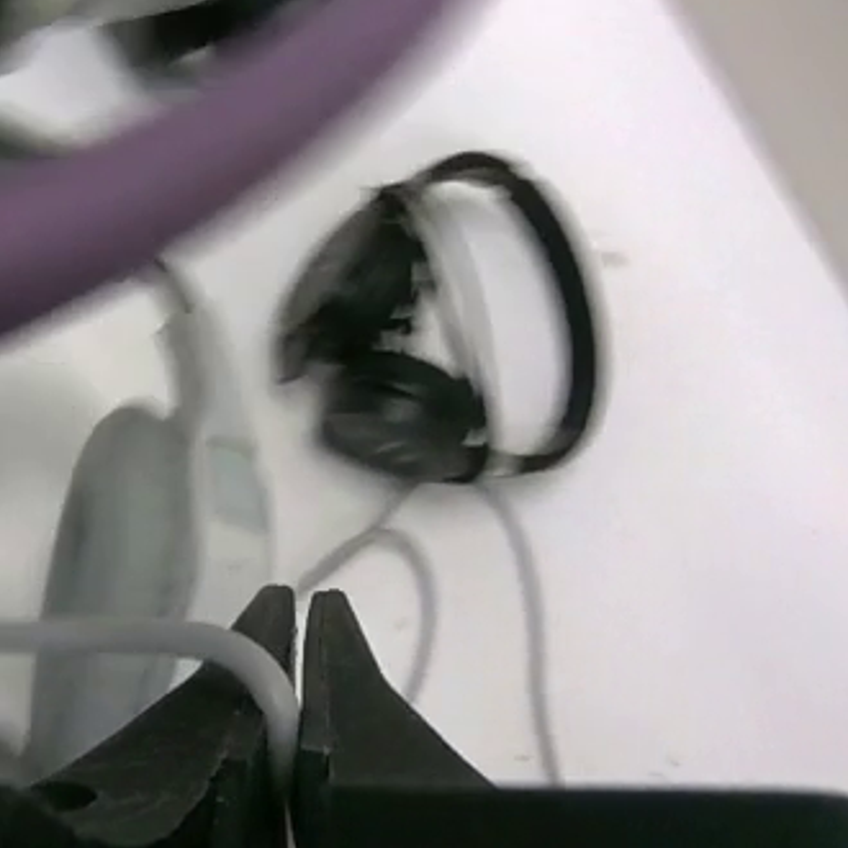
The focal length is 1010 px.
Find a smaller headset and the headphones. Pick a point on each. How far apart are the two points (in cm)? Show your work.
Smaller headset: at (407, 417), depth: about 41.9 cm
Headphones: at (160, 44), depth: about 42.9 cm
Gap across the image: about 19.1 cm
Depth gap = 42.9 - 41.9 = 1.0 cm
Total distance = sqrt(gap across the image^2 + depth gap^2) = sqrt(19.1^2 + 1.0^2) = 19.1 cm
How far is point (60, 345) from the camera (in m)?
0.427
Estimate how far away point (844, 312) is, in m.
0.611
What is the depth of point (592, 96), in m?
0.563
